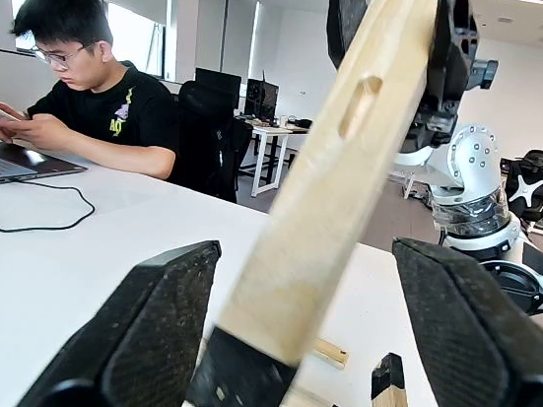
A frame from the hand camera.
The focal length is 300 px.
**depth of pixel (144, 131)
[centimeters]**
101.7

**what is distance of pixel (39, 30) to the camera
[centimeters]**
87.5

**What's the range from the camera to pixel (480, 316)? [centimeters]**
5.1

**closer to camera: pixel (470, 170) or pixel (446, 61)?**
pixel (446, 61)

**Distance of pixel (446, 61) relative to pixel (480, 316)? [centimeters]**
15.4

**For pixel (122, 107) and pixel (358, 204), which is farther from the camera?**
pixel (122, 107)

